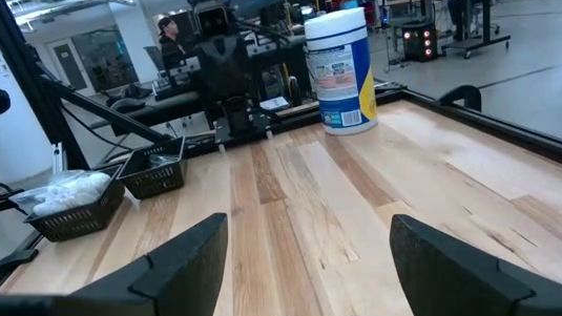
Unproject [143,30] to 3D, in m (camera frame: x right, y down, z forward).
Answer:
(-1.850, -1.706, 4.615)

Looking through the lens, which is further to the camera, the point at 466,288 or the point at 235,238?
the point at 235,238

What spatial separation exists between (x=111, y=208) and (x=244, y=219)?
0.254 metres

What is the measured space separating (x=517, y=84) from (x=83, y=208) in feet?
12.522

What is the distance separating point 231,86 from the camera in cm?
68.7

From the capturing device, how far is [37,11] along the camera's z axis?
14.014ft

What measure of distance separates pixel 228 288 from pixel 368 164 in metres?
0.289

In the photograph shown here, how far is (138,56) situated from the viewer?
466.1 centimetres

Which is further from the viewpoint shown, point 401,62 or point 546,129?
point 401,62

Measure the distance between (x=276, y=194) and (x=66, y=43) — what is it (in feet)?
16.635

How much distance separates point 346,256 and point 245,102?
0.457 m

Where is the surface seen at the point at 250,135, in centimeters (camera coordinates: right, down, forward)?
(-6.5, -4.7, 73.4)

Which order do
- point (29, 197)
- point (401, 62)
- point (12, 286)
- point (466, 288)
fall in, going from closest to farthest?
point (466, 288), point (12, 286), point (29, 197), point (401, 62)

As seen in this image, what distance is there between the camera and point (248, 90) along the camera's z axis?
0.711 m

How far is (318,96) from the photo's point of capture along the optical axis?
65.5 cm

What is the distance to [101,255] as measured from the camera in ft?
1.495

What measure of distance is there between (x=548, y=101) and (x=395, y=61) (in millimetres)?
2584

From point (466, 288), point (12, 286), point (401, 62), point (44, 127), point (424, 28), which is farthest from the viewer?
point (401, 62)

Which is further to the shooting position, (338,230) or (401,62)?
(401,62)

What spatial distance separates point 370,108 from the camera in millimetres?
642

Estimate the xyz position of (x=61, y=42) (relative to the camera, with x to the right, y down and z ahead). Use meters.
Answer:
(-2.850, -1.499, 4.427)

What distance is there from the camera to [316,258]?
35.3 centimetres

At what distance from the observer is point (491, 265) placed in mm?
71
